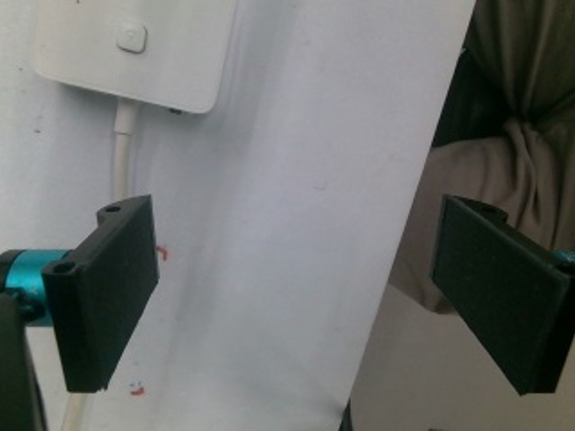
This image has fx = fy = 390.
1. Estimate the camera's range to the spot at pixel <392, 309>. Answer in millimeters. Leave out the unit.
1087
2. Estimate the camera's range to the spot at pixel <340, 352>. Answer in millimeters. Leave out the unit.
267
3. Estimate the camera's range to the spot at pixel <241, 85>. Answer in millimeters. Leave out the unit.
215
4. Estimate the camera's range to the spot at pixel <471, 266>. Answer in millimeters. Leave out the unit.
97
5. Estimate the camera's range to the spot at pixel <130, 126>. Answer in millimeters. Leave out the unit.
193
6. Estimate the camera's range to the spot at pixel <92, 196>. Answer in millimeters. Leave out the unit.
213
